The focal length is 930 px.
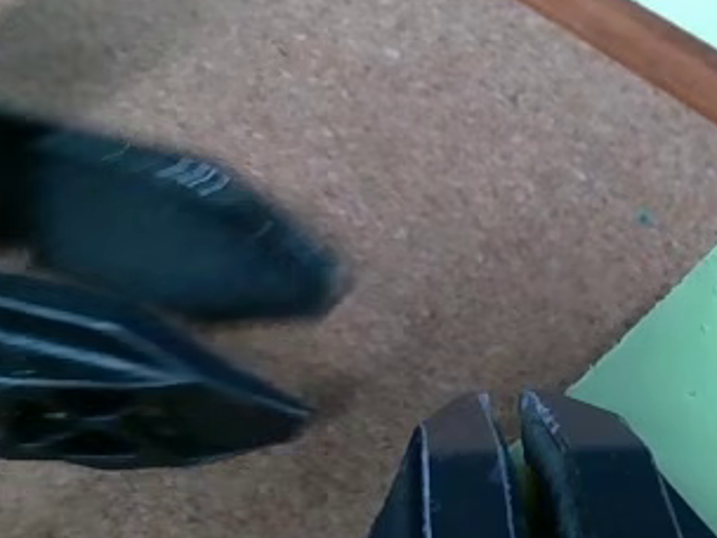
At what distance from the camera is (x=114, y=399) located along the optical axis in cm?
12.6

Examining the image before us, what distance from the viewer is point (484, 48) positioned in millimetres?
228

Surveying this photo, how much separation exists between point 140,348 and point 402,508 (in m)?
0.062

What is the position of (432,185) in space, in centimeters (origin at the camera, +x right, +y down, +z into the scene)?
(1.6, -1.7, 19.9)

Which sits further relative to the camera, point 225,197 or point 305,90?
point 305,90

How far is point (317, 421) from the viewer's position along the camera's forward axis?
0.162 m

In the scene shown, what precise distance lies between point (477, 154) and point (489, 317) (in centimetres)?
4.4

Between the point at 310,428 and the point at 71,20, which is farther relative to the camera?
the point at 71,20

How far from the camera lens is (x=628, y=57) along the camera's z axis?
0.221m

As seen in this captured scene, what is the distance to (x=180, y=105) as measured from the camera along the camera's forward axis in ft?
0.722

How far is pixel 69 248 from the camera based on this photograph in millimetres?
165

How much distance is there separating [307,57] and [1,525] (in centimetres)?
12.9

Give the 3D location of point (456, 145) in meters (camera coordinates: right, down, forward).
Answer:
(0.022, -0.027, 0.206)

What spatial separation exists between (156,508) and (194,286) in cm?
3.8

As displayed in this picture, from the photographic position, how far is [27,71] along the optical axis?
23.1 centimetres

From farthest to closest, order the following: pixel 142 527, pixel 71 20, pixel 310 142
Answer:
pixel 71 20, pixel 310 142, pixel 142 527

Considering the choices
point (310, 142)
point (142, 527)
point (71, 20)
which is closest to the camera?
point (142, 527)

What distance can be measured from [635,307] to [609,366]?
16mm

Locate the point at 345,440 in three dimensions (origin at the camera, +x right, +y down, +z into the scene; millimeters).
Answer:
(-2, 30, 159)

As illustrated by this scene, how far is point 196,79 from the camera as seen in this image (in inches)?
8.90

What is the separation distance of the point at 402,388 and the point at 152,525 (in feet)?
0.162

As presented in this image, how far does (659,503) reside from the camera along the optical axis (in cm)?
7.1

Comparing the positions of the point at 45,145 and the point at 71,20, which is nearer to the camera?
the point at 45,145
